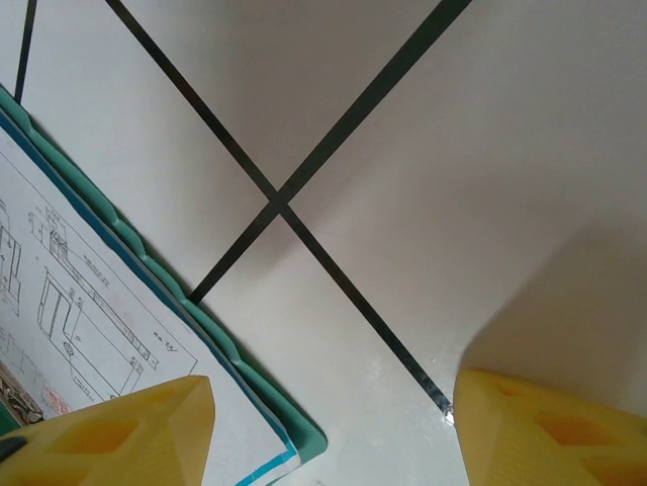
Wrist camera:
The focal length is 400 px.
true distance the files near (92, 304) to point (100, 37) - 4 in.
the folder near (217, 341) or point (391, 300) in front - Point (391, 300).
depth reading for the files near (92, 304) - 7 in.
